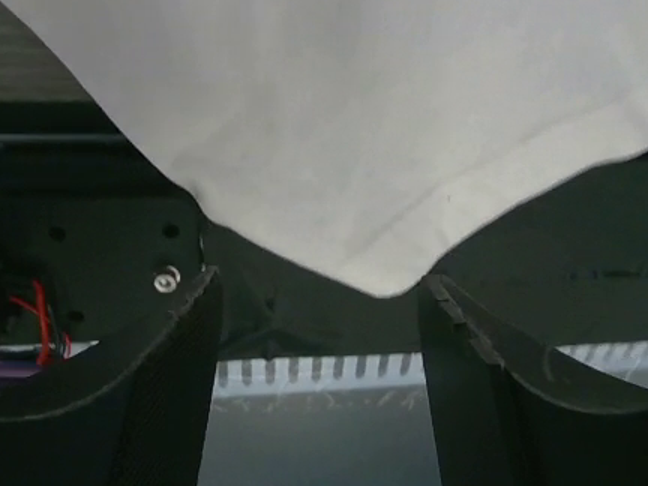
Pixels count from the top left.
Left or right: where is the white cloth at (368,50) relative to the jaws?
right
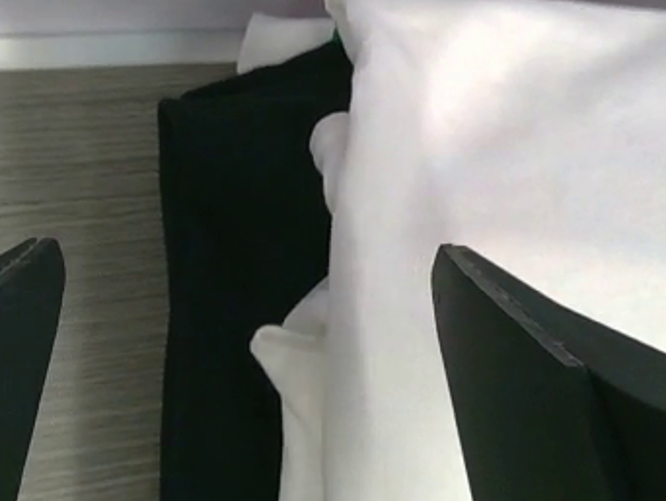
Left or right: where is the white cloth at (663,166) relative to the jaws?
right
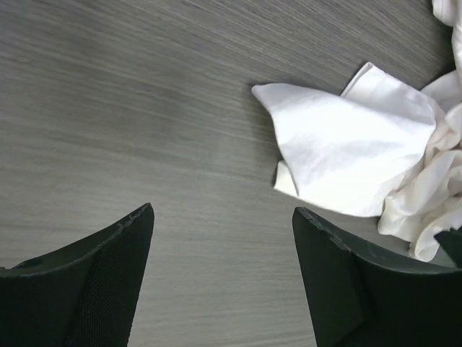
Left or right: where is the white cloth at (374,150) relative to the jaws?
right
